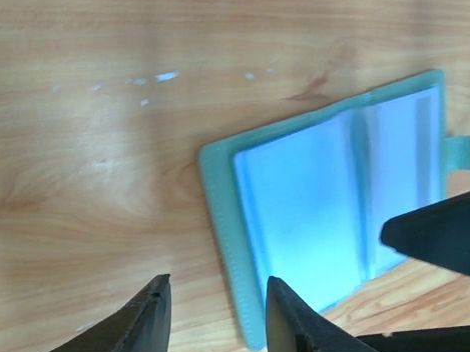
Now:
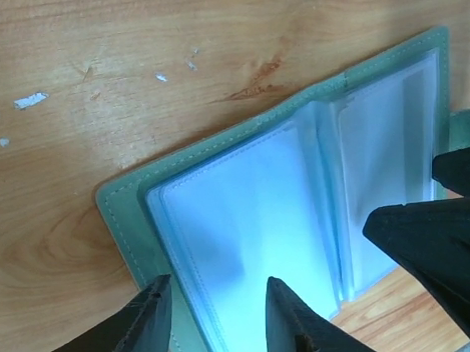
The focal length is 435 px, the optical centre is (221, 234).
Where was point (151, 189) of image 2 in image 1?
[237, 153]
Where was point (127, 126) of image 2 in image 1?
[223, 106]
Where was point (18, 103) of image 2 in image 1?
[158, 77]
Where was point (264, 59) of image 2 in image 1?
[317, 74]
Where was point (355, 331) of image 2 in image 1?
[372, 316]
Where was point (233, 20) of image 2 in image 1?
[299, 44]
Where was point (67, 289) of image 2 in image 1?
[166, 225]
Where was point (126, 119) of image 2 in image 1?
[223, 101]
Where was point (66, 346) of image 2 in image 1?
on the gripper
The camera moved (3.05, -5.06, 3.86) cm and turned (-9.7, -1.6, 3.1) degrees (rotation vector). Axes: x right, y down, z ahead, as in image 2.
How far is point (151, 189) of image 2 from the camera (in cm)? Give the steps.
Match in image 1: (237, 153)
Lens distortion: small
Without the rotation = (237, 153) rotated by (9.7, 1.6, -3.1) degrees = (244, 72)
Parallax in y = 72 − 189 = -117 px
Pixels from centre = 72 − 234 = -162 px
Depth = (focal length × move down − pixels from centre × move ahead) / parallax = (435 × (-5.06) − (-162) × 3.86) / (-117) = (-2201.1 − (-625.32)) / (-117) = -1575.78 / (-117) = 13.5 cm
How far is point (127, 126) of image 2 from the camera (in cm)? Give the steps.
Match in image 1: (223, 106)
Lens distortion: small
Without the rotation = (223, 106) rotated by (9.7, 1.6, -3.1) degrees = (226, 21)
Parallax in y = 21 − 126 = -105 px
Pixels from centre = 21 − 234 = -213 px
Depth = (focal length × move down − pixels from centre × move ahead) / parallax = (435 × (-5.06) − (-213) × 3.86) / (-105) = (-2201.1 − (-822.18)) / (-105) = -1378.92 / (-105) = 13.1 cm
